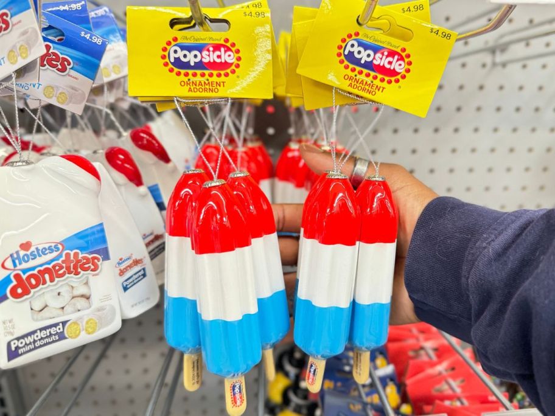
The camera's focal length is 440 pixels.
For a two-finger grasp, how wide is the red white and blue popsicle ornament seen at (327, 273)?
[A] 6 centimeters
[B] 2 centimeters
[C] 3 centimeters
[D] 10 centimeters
C
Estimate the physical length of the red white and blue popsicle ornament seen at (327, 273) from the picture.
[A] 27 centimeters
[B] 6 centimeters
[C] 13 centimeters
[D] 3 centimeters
C
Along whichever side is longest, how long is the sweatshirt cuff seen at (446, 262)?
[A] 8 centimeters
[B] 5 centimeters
A
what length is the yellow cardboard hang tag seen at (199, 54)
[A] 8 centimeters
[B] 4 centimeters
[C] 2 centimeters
A
